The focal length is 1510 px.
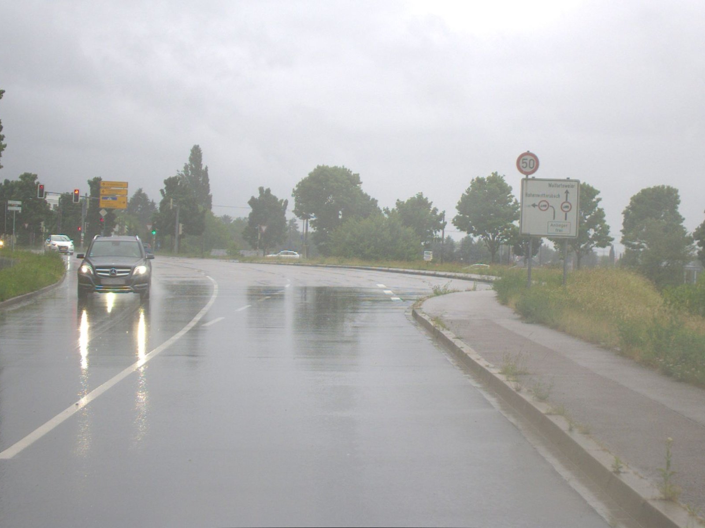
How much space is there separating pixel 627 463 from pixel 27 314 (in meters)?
27.6

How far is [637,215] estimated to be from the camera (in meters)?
38.8

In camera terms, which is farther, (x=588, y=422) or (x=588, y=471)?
(x=588, y=422)

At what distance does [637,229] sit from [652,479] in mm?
30049

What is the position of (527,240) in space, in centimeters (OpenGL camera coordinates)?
(454, 62, -3918)

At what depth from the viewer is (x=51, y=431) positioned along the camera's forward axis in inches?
484

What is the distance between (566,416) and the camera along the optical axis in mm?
12296

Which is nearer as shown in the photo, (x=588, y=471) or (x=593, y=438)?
(x=588, y=471)

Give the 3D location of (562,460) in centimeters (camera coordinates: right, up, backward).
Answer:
(152, -142, -1099)

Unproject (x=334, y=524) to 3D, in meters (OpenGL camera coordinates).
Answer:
(-0.10, -1.42, -8.29)

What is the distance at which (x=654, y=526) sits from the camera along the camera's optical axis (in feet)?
26.6

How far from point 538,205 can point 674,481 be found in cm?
3114

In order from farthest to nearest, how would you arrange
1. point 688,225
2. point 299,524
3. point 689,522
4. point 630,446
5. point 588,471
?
1. point 688,225
2. point 630,446
3. point 588,471
4. point 299,524
5. point 689,522

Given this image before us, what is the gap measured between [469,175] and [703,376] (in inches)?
952

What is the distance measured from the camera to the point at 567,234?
39.0 metres

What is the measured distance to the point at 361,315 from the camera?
39391 mm

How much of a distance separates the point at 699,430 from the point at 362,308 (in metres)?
27.6

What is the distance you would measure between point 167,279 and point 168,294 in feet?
7.31

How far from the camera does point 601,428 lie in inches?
472

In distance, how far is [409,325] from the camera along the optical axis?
39.2 m

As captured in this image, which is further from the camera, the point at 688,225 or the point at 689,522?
the point at 688,225

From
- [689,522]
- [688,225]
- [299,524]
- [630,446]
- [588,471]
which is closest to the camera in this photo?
[689,522]

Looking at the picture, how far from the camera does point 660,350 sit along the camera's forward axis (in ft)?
59.6
